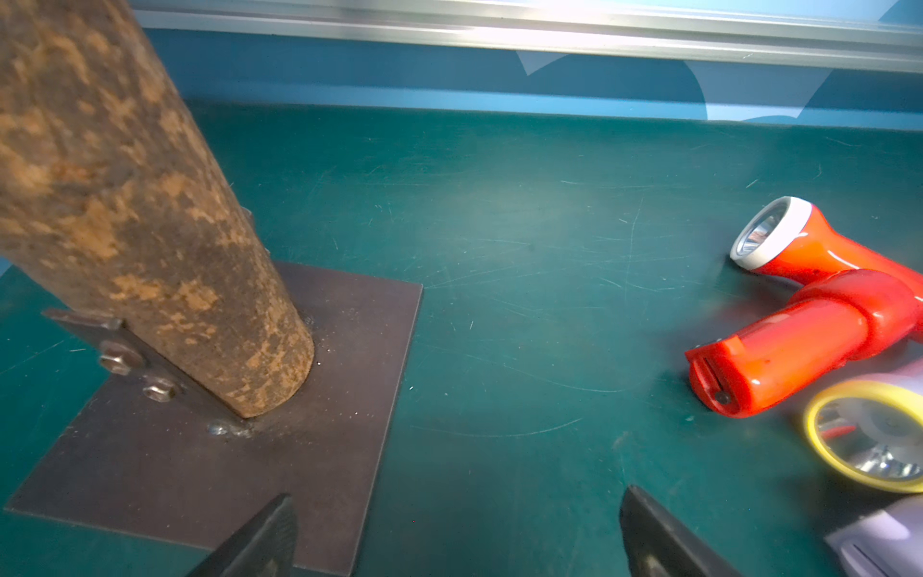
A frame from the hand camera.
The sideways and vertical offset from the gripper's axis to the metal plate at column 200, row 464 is 11.2 centimeters to the left and 3.4 centimeters down.
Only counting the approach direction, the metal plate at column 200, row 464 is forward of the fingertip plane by 3.4 centimeters.
